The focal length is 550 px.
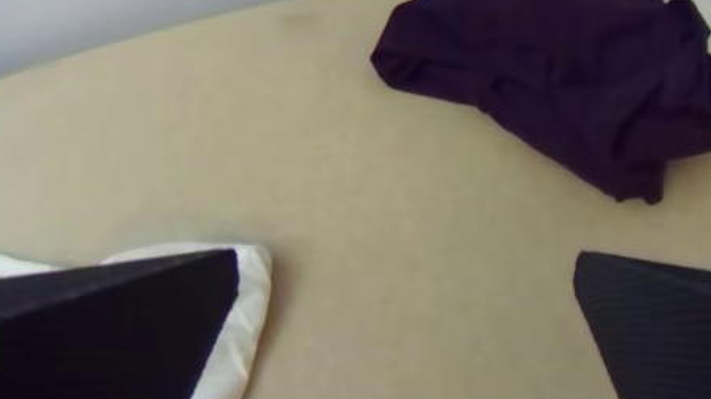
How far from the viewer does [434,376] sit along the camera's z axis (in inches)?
12.64

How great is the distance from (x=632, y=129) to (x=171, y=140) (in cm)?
36.4

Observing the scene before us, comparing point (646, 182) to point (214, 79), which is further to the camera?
point (214, 79)

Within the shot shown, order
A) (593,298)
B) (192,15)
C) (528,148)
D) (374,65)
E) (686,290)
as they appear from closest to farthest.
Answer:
(686,290)
(593,298)
(528,148)
(374,65)
(192,15)

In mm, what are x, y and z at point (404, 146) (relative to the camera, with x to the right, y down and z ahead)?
(38, -41, 416)

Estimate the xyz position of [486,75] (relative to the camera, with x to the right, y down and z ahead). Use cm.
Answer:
(10.1, -9.5, 40.3)

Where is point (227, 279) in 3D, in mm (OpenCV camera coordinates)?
(-25, 16, 105)

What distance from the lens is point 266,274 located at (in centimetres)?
35.8

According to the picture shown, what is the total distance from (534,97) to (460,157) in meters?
0.072

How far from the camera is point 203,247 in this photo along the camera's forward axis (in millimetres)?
387

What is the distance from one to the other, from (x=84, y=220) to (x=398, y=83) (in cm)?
29.0

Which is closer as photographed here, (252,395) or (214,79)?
(252,395)

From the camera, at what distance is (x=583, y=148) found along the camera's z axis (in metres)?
0.339

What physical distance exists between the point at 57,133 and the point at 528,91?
1.435 ft

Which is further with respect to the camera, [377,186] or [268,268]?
[377,186]

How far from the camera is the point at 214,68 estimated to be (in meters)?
0.496

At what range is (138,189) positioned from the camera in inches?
16.94

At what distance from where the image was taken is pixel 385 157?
413 mm

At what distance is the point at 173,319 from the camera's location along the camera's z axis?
8.5cm

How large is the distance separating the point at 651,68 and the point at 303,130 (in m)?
0.272

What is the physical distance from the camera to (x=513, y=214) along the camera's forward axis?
1.216ft

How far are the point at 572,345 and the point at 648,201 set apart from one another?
0.388ft

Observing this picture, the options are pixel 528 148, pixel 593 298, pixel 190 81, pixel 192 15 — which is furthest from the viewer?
pixel 192 15
